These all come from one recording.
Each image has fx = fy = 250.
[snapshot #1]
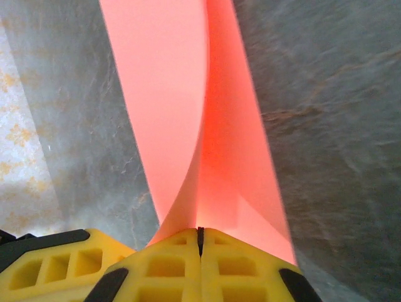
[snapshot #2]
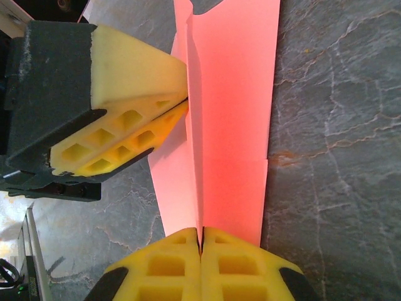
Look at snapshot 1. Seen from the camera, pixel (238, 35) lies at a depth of 8.6 cm.
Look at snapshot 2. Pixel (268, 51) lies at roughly 10.5 cm from the camera.
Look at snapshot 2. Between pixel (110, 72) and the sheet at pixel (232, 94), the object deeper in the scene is the sheet at pixel (232, 94).
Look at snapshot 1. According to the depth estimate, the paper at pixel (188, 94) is 11.6 cm from the camera.
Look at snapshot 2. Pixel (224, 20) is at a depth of 12.8 cm.
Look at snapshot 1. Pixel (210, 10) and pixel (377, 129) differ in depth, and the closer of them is pixel (377, 129).
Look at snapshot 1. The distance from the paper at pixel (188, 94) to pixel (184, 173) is 4.4 cm.
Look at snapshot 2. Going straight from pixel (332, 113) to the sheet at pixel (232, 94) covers 4.6 cm.
